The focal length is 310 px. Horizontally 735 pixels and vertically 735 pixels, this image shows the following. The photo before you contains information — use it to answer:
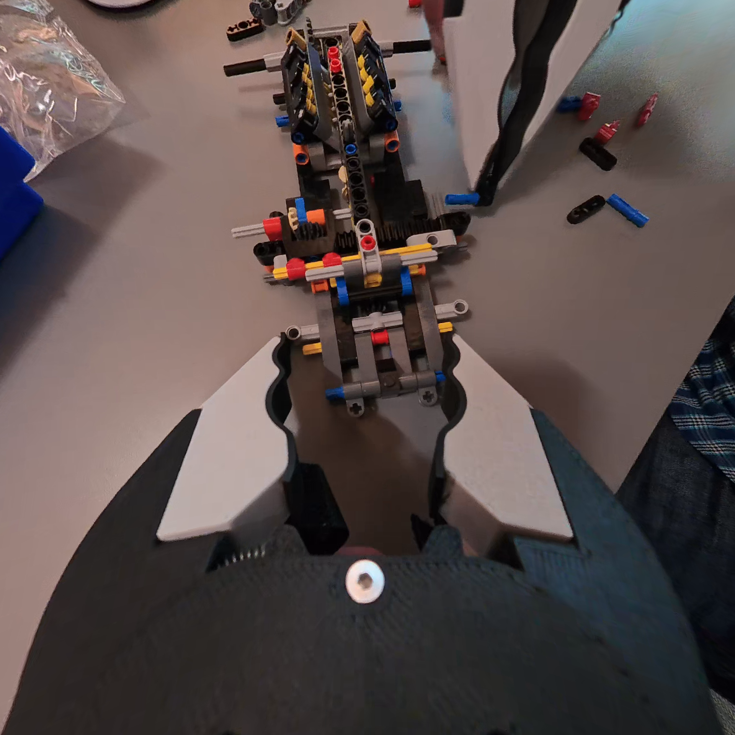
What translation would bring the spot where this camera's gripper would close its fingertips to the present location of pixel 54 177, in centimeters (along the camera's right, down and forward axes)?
(-17.0, -8.8, 1.6)

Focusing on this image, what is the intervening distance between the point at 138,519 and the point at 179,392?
9.5cm

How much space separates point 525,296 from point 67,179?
25.4 centimetres

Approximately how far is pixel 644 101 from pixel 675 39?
64 millimetres

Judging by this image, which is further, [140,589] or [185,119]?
[185,119]

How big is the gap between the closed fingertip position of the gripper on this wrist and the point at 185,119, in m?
0.17

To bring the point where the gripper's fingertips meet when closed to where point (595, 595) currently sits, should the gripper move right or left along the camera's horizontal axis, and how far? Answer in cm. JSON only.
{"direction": "right", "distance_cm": 3.7}

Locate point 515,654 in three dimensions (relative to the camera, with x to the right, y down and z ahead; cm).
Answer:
(2.0, 3.9, 4.2)

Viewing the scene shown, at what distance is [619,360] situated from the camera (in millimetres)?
157

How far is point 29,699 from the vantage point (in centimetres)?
4.1

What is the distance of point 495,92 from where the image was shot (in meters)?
0.12

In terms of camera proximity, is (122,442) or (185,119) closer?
(122,442)

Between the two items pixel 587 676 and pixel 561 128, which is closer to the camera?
pixel 587 676

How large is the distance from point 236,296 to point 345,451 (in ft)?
0.31

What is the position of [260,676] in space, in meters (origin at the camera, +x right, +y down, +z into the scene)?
(-0.014, 0.040, 0.040)

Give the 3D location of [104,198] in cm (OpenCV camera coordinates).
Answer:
(-14.1, -9.1, 16.6)

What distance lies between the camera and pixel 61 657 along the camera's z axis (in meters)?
0.04

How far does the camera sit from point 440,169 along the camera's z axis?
17.9cm

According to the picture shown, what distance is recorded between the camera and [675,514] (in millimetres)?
217

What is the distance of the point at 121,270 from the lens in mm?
157

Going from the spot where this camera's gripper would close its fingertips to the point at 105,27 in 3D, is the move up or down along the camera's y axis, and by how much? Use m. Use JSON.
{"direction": "up", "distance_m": 0.196}

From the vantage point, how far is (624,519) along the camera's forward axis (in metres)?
0.06

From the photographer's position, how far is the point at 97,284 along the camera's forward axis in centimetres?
15.5

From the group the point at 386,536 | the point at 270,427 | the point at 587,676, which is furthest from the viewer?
the point at 386,536

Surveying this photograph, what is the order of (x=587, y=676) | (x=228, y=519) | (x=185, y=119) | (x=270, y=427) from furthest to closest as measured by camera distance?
(x=185, y=119) → (x=270, y=427) → (x=228, y=519) → (x=587, y=676)

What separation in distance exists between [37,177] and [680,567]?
468mm

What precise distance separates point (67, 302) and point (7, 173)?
5.5cm
